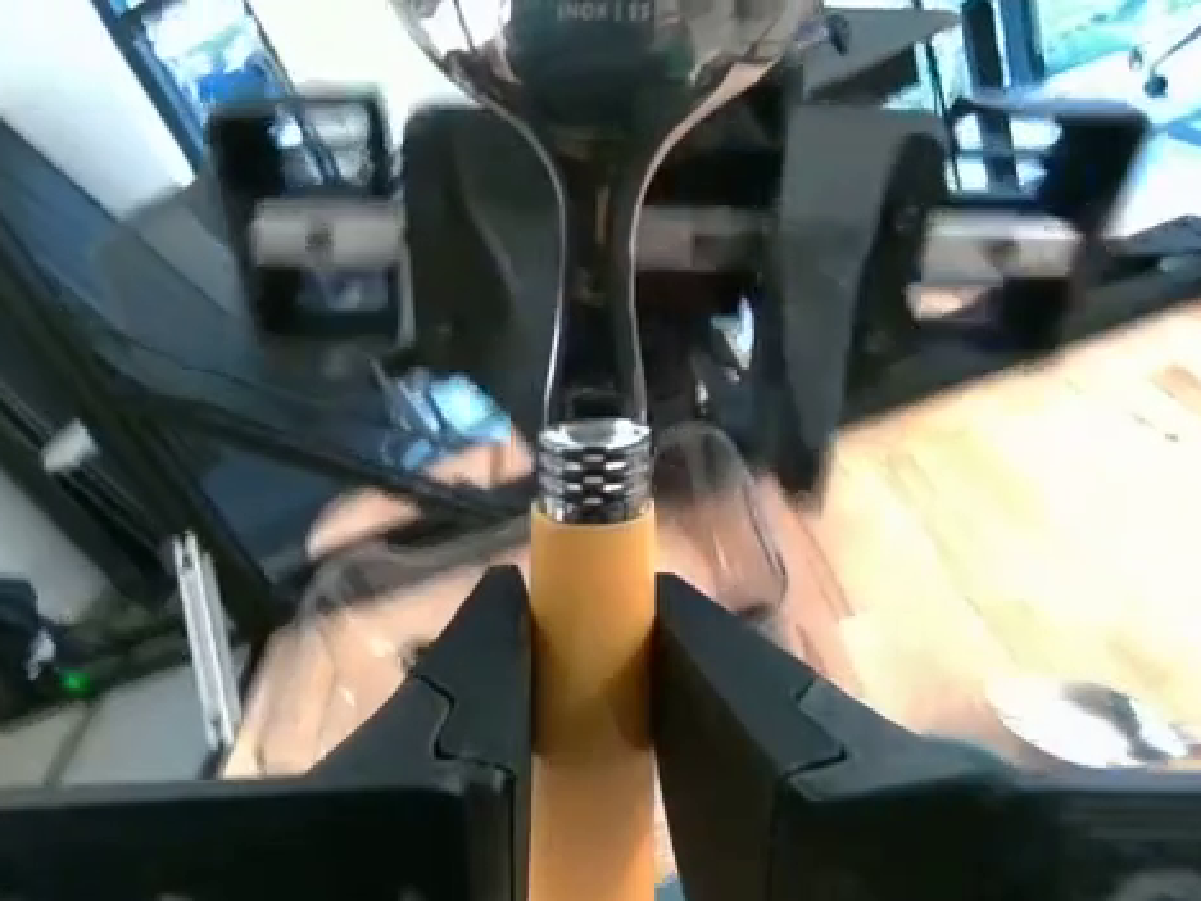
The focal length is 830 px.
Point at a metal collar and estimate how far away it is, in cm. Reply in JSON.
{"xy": [594, 463], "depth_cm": 8.9}
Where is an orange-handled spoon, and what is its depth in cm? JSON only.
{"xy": [594, 604], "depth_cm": 9.0}
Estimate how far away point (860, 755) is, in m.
0.06
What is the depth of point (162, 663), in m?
0.70
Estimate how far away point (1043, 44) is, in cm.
306.3
